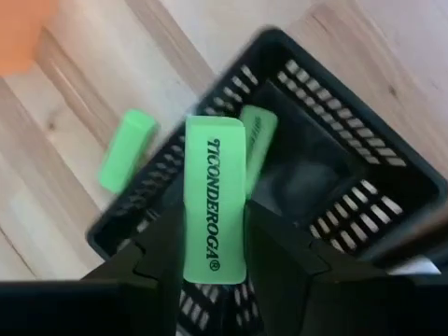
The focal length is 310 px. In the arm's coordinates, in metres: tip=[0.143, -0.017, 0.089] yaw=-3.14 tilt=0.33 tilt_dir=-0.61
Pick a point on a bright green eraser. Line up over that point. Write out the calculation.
Bright green eraser: pixel (214, 187)
Going straight down, the gripper lands at: (219, 218)
Gap right in the image ≈ -0.001 m
Gap up in the image ≈ 0.012 m
Image right, in the arm's axes = (cos(yaw), sin(yaw)) = (cos(-3.14), sin(-3.14)) = (-1.000, -0.002)
Image up, in the arm's axes = (-sin(yaw), cos(yaw)) = (0.002, -1.000)
Move = gap right · image right + gap up · image up = -0.001 · (-1.000, -0.002) + 0.012 · (0.002, -1.000) = (0.001, -0.012) m
New position = tip + move = (0.143, -0.017) + (0.001, -0.012) = (0.144, -0.029) m
Distance to move = √(0.001² + (-0.012)²) = 0.012 m
Lined up before the move (within 0.02 m)? 0.012 < 0.02, so yes
